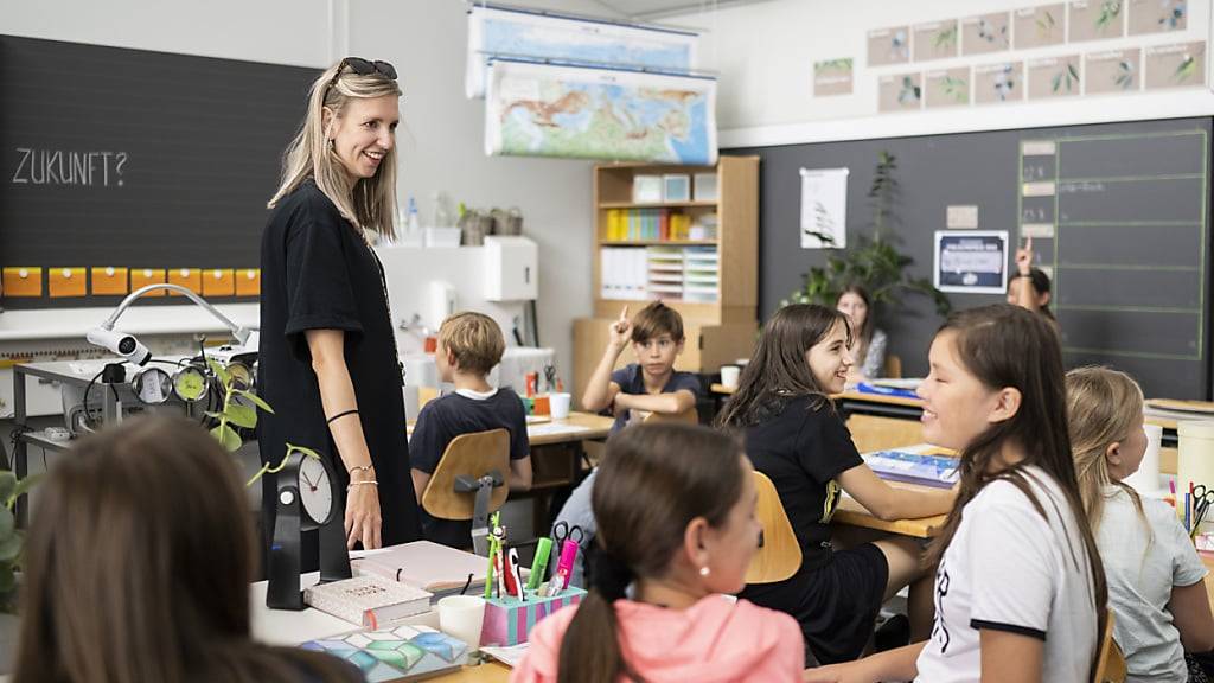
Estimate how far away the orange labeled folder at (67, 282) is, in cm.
583.2
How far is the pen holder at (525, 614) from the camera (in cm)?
188.8
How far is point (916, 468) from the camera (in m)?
3.564
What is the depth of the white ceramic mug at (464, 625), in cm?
186.1
